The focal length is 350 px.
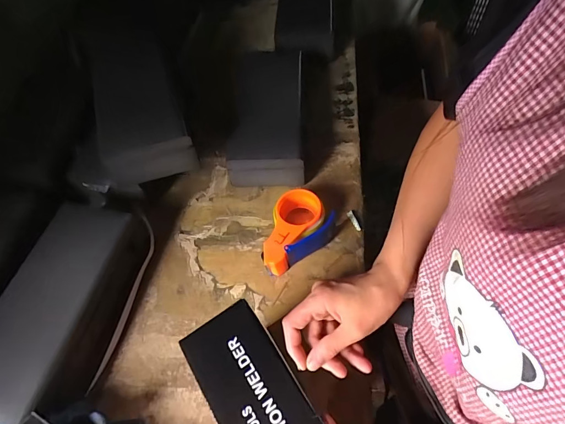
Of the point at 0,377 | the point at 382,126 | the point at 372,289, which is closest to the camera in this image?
the point at 372,289

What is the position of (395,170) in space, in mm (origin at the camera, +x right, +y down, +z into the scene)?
(464, -171, 1436)

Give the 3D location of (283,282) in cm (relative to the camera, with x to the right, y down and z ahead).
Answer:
(0.2, 12.4, 61.4)

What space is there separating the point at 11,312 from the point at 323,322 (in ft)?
2.050

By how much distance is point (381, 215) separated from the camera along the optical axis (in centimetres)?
142.4

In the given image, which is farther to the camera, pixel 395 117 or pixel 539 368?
pixel 395 117

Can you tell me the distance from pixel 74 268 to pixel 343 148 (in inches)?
23.58

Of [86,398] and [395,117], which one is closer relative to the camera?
[86,398]

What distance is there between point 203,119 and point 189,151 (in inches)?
17.07

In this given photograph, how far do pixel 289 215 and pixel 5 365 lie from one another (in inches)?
23.58

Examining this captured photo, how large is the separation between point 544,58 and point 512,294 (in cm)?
14.0

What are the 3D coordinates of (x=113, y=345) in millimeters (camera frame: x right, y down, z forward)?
(-276, 218, 570)

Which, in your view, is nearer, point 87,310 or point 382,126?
point 87,310

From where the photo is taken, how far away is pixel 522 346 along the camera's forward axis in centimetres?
21.5

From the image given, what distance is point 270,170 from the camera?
2.226ft

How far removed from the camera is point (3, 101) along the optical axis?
2.614 ft

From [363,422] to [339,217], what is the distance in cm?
34.0

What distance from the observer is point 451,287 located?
268 millimetres

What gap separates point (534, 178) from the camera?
0.654 feet

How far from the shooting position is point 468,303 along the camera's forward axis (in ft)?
0.820

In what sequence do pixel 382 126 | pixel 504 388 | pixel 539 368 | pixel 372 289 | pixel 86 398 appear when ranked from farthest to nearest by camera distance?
pixel 382 126, pixel 86 398, pixel 372 289, pixel 504 388, pixel 539 368

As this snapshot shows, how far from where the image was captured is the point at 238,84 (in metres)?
0.875

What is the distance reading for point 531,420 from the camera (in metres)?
0.225
